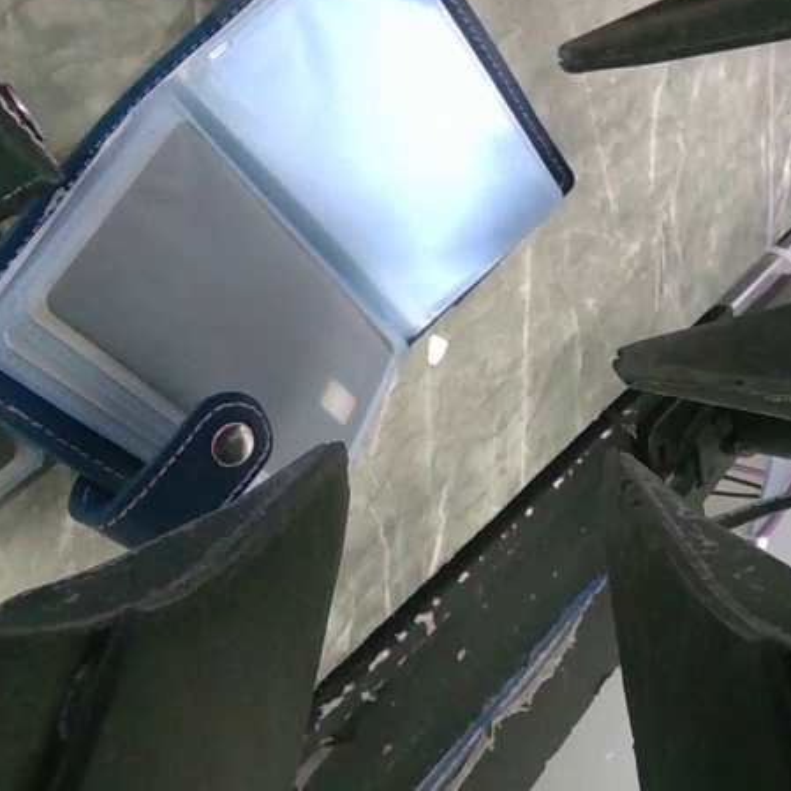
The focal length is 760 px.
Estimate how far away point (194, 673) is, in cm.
7.6
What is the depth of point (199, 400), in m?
0.167
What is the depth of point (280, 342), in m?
0.186
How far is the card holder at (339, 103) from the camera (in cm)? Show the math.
Real size ≈ 14.9 cm
Opposite edges: (66, 462), (473, 15)
Apparent size = √((473 − 66)² + (462 − 15)²) = 605 px
Depth = focal length × real size ÷ apparent size = 760 × 14.9 ÷ 605 = 18.7 cm
